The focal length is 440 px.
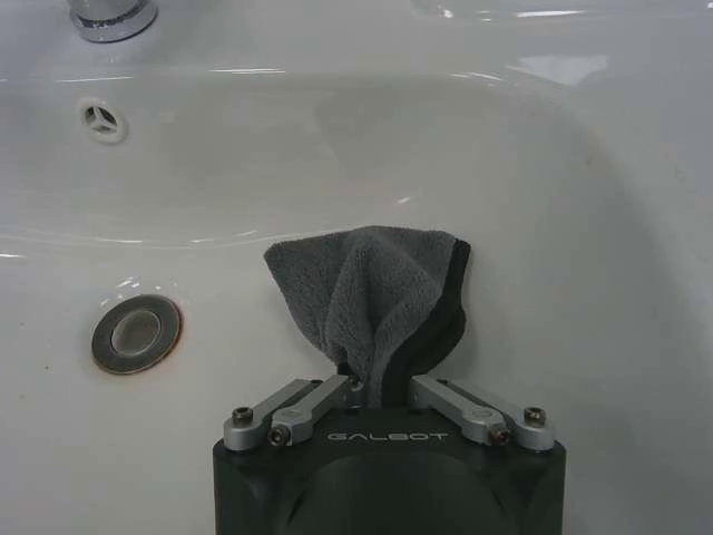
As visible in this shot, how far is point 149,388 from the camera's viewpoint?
0.867 ft

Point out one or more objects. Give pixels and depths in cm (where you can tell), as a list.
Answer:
- drain [137,332]: 28.5 cm
- towel [379,294]

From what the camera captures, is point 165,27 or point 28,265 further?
point 28,265

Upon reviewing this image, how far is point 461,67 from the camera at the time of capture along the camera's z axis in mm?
214

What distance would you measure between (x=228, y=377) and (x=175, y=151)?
0.139 m

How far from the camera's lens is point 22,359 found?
0.917ft

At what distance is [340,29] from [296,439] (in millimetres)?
215

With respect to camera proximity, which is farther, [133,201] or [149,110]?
[133,201]

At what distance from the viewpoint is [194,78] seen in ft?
0.745

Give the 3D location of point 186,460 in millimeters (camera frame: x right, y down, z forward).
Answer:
(-91, 105, 238)

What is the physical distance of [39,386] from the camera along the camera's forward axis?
0.270m

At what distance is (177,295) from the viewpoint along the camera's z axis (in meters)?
0.293

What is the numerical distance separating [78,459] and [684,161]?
0.327 meters

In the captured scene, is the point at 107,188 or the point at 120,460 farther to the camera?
the point at 107,188

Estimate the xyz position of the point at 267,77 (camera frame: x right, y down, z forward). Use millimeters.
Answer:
(-43, -101, 224)

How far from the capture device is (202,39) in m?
0.238

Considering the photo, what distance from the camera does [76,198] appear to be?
0.936 feet
